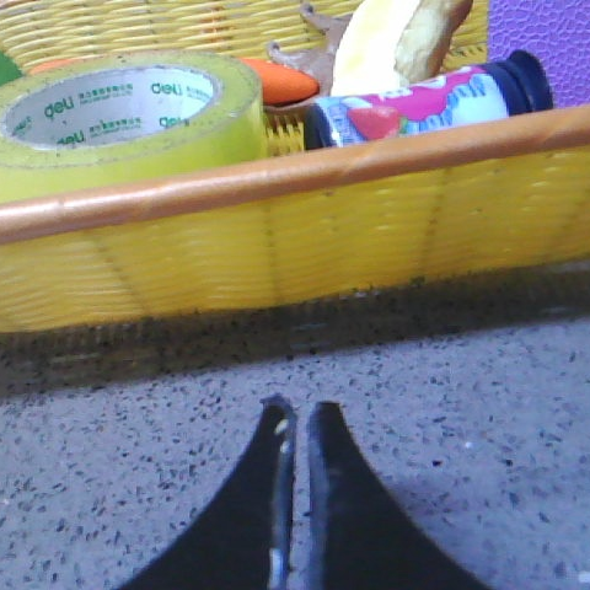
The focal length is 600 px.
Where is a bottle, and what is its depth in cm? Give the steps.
Location: (491, 91)
Edges: (304, 125), (545, 77)
Apparent span = √((545 − 304)² + (125 − 77)²) = 246 px
True span ≈ 8.3 cm
Distance from the camera = focal length × true span ÷ apparent span = 600 × 8.3 ÷ 246 = 20.2 cm
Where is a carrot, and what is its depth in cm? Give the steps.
Location: (285, 85)
Edges: (270, 105), (281, 66)
Apparent span = √((281 − 270)² + (105 − 66)²) = 41 px
True span ≈ 2.0 cm
Distance from the camera = focal length × true span ÷ apparent span = 600 × 2.0 ÷ 41 = 29.3 cm
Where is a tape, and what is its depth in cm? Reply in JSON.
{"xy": [111, 119], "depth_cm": 26.4}
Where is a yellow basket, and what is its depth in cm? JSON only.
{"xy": [567, 183], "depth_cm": 15.4}
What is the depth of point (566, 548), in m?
0.134
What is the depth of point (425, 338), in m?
0.189
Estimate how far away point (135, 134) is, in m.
0.272
